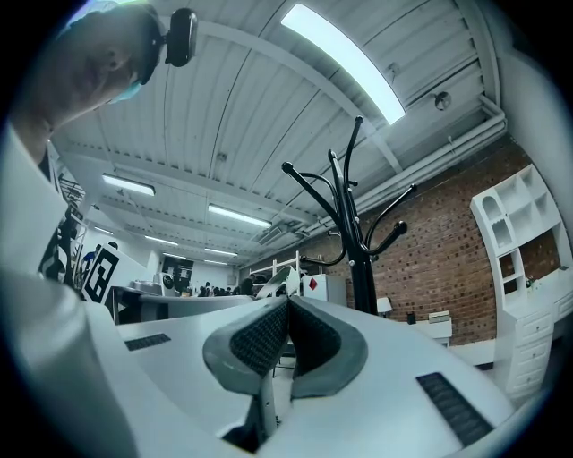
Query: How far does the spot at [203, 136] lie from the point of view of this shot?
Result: 1.32 metres
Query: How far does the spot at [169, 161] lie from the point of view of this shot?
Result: 1.56 metres
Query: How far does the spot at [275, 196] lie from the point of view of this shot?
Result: 2.46 metres
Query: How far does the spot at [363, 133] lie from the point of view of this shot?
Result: 1.29 metres
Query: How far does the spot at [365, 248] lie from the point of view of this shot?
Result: 0.26 metres
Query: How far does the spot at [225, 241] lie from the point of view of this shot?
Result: 4.32 metres
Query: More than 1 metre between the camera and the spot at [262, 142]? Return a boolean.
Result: true
